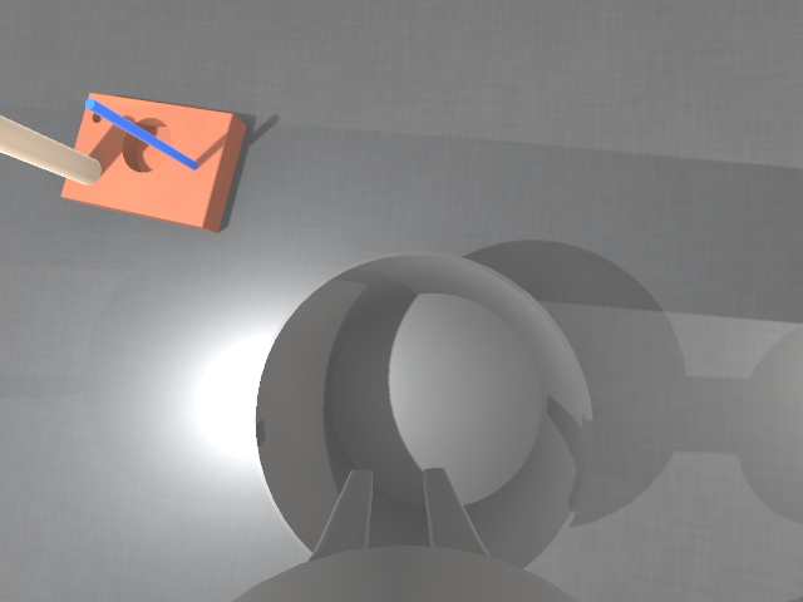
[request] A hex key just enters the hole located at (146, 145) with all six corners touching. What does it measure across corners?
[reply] 32 mm
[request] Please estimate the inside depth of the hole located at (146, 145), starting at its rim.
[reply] 10 mm
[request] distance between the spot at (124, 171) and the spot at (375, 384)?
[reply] 188 mm
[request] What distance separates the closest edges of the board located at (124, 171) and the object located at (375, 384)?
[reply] 94 mm
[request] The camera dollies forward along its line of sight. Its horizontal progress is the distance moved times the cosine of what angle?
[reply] 77°
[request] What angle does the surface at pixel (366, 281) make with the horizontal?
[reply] 84°
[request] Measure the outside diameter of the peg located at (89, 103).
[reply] 5 mm
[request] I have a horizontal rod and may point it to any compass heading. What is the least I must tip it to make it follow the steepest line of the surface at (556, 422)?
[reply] 80°
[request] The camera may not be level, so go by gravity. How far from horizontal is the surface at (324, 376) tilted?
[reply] 78°
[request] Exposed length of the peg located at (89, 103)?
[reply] 63 mm
